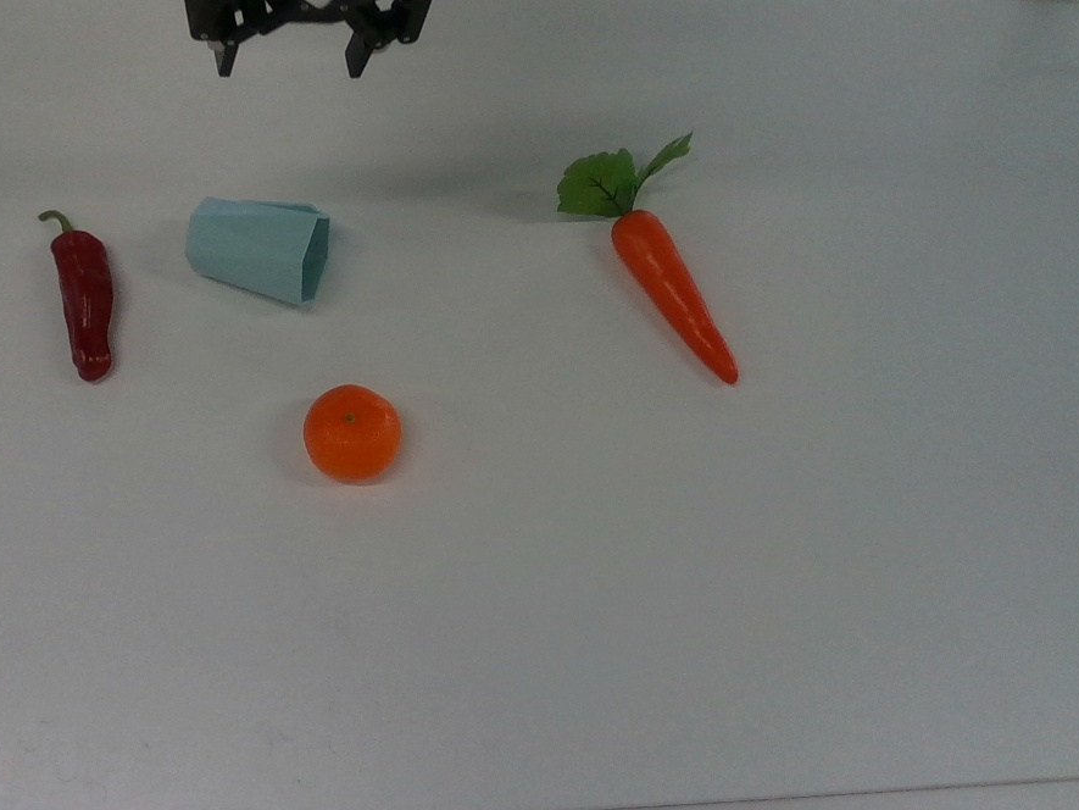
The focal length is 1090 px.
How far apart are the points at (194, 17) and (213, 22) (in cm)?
1.7
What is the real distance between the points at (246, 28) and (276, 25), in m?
0.020
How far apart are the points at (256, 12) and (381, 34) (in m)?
0.086
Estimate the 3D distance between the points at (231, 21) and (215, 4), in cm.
3.8
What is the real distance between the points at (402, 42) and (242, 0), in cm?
11.2
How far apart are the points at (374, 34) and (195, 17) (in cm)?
11.7
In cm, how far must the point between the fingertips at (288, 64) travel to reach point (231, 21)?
6.9
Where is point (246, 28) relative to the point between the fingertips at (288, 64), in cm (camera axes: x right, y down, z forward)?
-2.0, -0.3, -6.8
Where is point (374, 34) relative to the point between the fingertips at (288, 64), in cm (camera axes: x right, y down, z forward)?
6.1, -0.9, -3.6
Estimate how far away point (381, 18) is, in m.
0.727
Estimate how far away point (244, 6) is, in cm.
68.3
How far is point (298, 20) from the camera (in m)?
0.674
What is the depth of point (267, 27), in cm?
68.0
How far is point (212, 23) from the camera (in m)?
0.674
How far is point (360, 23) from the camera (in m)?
0.693
